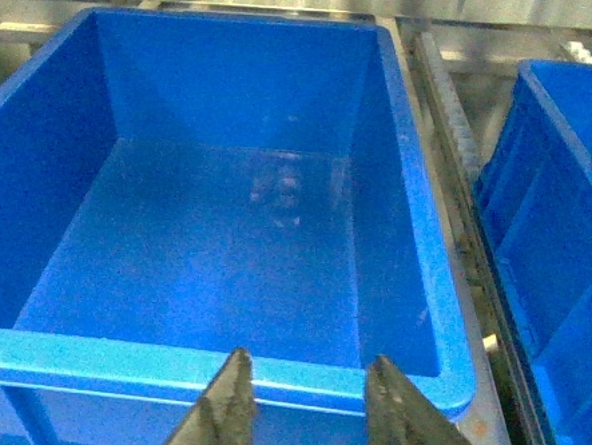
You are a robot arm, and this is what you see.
Q1. Estimate the camera's range to the spot at pixel (507,249). Use m. Leave out the unit.
A1. 0.554

Q2. Looking at this photo, would you say the spot at pixel (263,317) is nearer to the camera than the spot at pixel (111,199)? Reply YES or NO.
A2. YES

Q3. What's the range from the camera to the spot at pixel (43,382) (m)? Leave out the unit.
A3. 0.236

Q4. Give me the depth of the spot at pixel (83,68). Use m. Leave out the unit.
A4. 0.603

Q5. What's the depth of the spot at pixel (587,328) in this frame (m)? Leave out the unit.
A5. 0.395

